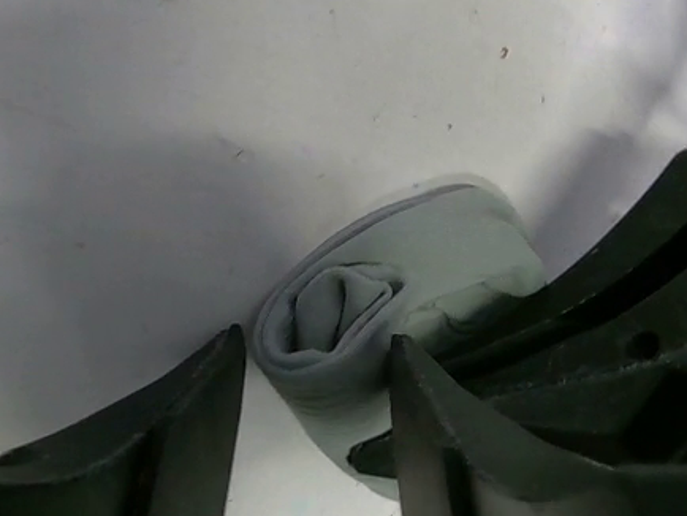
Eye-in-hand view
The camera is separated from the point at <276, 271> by 14.9 centimetres.
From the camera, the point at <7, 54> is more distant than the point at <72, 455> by 2.2 centimetres.
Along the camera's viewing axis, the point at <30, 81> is 10.0 centimetres out.
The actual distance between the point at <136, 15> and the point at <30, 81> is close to 2.1 centimetres.
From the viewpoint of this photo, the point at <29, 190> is 10.7 centimetres away.
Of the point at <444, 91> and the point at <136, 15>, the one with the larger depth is the point at <444, 91>.
